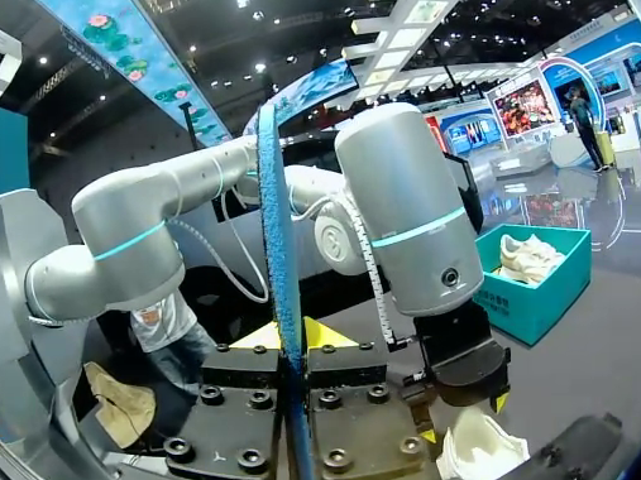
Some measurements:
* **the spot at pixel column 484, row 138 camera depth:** 19.7 feet
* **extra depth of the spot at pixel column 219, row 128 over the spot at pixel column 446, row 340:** 20.2 feet
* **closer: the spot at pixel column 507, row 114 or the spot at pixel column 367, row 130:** The spot at pixel column 367, row 130
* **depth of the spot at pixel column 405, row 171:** 0.7 feet
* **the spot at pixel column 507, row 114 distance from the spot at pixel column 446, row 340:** 26.0 feet
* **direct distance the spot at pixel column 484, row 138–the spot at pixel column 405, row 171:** 25.7 feet
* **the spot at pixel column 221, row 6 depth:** 11.5 feet
